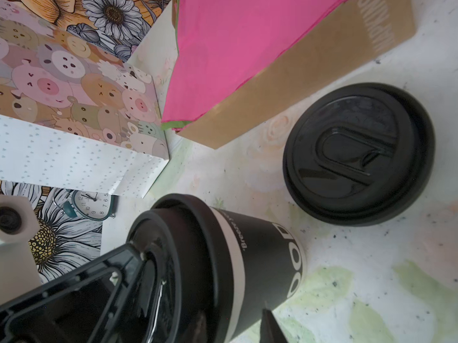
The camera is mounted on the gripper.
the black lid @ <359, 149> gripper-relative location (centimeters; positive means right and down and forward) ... +8, -5, +7
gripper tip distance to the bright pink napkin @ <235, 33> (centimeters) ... 23
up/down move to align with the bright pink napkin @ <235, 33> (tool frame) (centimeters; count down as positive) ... -13
